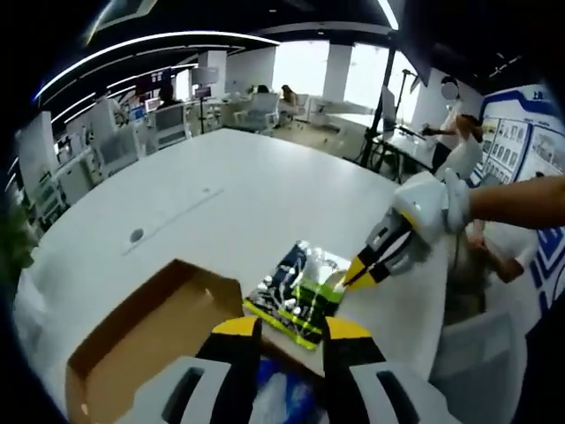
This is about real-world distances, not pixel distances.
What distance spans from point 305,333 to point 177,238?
289mm

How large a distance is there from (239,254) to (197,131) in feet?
13.507

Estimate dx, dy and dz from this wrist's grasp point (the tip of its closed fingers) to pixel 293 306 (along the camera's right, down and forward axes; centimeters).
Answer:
(0.4, 5.3, 12.9)

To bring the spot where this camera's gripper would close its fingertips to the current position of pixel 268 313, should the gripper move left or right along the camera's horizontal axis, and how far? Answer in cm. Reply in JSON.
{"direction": "left", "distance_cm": 3.0}

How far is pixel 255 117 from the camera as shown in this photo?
228.9 centimetres

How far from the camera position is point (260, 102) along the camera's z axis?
233.0 centimetres

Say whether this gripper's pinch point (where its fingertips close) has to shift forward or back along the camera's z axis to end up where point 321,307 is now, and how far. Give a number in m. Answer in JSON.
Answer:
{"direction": "forward", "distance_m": 0.130}

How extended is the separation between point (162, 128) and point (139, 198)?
1.835 metres

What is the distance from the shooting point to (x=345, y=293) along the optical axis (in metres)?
0.276

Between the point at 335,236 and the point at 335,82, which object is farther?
the point at 335,82

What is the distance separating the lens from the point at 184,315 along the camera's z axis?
0.696 feet

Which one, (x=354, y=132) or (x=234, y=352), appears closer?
(x=234, y=352)

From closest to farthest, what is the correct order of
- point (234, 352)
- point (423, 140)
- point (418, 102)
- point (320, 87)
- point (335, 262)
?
point (234, 352)
point (335, 262)
point (423, 140)
point (418, 102)
point (320, 87)

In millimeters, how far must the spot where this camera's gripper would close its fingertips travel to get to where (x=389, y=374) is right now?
87

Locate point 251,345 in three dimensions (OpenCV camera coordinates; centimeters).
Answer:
(-2.0, 5.3, 7.6)

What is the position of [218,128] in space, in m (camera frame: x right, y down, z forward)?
(-1.602, -2.267, 3.373)

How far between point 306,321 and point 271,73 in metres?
5.377

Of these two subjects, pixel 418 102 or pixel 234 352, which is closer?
pixel 234 352

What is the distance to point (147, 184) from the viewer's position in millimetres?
463

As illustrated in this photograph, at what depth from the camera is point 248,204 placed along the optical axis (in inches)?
16.28

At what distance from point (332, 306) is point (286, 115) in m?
4.176

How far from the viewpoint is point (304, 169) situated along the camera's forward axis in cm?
57.1

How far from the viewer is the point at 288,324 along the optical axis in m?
0.232

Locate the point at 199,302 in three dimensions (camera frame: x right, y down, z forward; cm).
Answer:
(-13.1, 9.8, 23.0)

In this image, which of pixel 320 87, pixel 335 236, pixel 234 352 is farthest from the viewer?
pixel 320 87

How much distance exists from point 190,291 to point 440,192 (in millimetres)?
333

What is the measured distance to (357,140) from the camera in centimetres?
174.8
